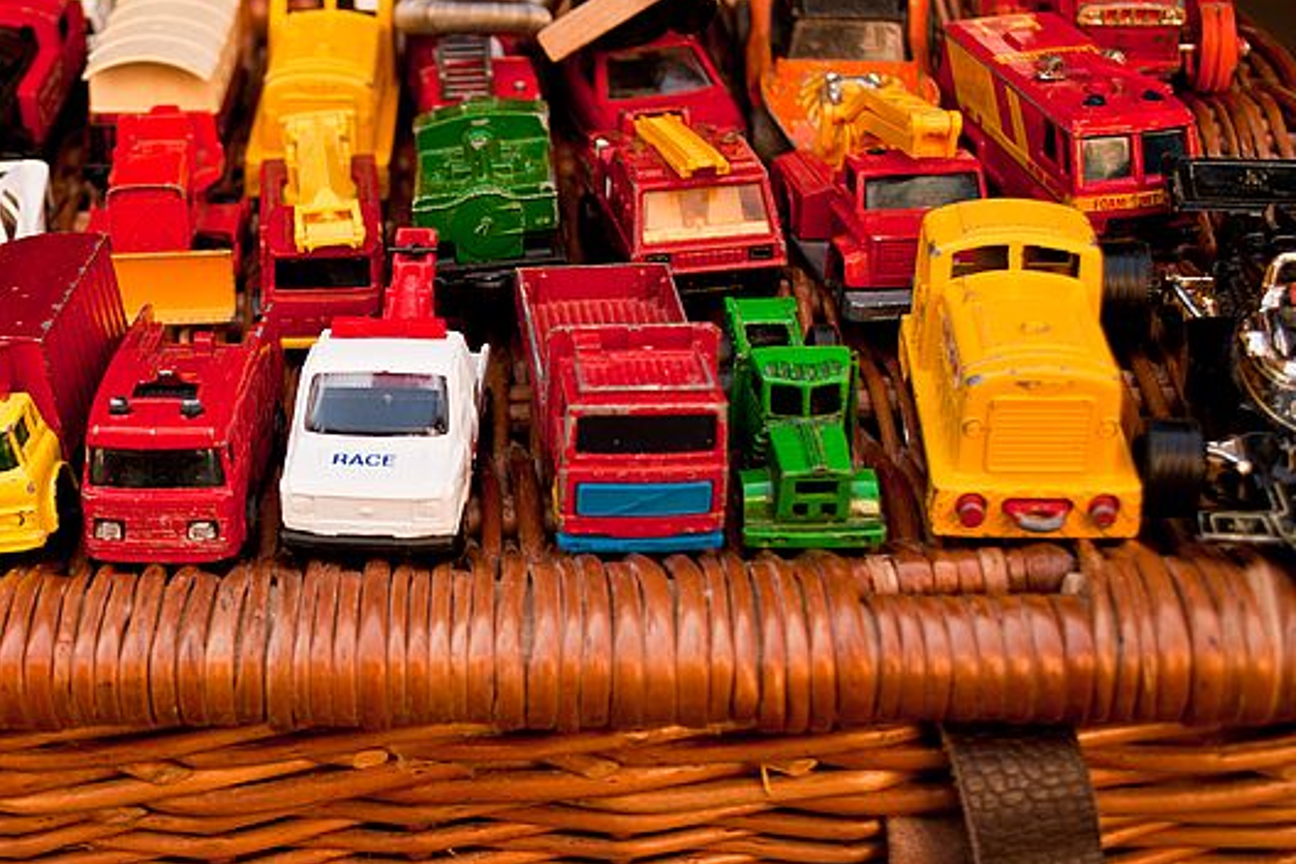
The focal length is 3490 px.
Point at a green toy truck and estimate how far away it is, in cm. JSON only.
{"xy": [796, 435], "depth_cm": 50.0}
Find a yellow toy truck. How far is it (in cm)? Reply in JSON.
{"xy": [1017, 376], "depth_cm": 48.7}
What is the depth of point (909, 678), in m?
0.473
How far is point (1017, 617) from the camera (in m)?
0.474
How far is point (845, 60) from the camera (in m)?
0.618
